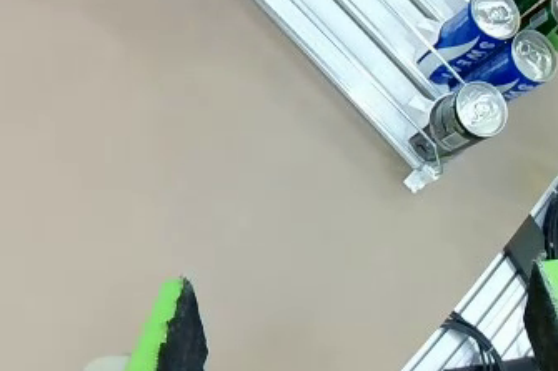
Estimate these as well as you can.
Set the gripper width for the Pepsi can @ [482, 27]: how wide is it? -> For the Pepsi can @ [482, 27], the width is 5.0 cm.
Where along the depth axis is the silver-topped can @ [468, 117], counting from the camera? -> The z-distance from the camera to the silver-topped can @ [468, 117] is 52.1 cm.
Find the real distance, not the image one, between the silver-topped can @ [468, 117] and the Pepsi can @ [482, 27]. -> The silver-topped can @ [468, 117] and the Pepsi can @ [482, 27] sit about 8.4 cm from each other.
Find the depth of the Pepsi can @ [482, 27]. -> From the viewpoint of this photo, the Pepsi can @ [482, 27] is 53.0 cm away.
